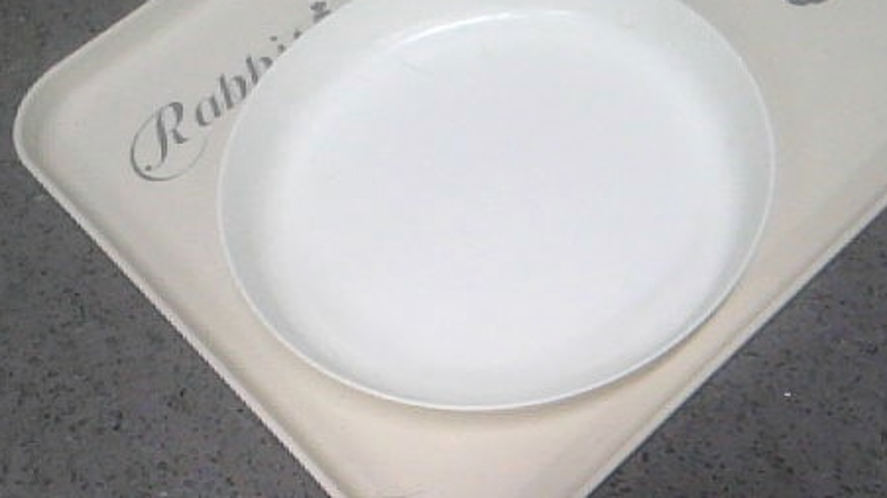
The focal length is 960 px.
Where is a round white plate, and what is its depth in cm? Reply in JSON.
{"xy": [494, 187], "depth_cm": 33.9}
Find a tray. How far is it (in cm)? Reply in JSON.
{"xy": [876, 50], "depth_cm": 35.0}
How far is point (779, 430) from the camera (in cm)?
29.0
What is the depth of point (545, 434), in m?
0.30
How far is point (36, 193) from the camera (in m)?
0.36
